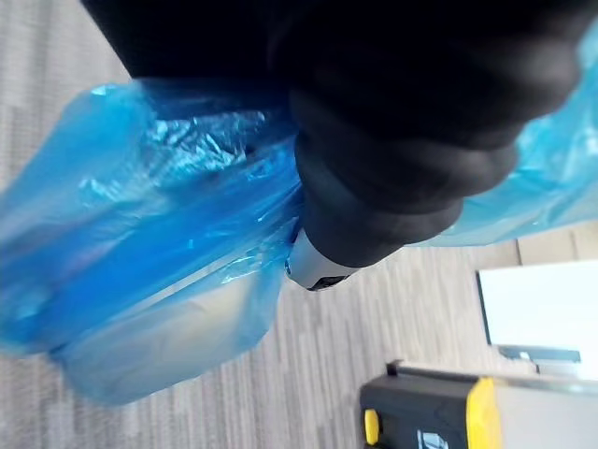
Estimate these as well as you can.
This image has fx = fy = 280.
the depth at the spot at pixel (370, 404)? 111.7 cm
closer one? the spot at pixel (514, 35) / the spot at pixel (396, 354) the spot at pixel (514, 35)
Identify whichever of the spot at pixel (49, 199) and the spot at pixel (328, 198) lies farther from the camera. the spot at pixel (49, 199)
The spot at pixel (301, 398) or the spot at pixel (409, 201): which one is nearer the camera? the spot at pixel (409, 201)
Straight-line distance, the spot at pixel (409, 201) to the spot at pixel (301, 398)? 95.5 cm
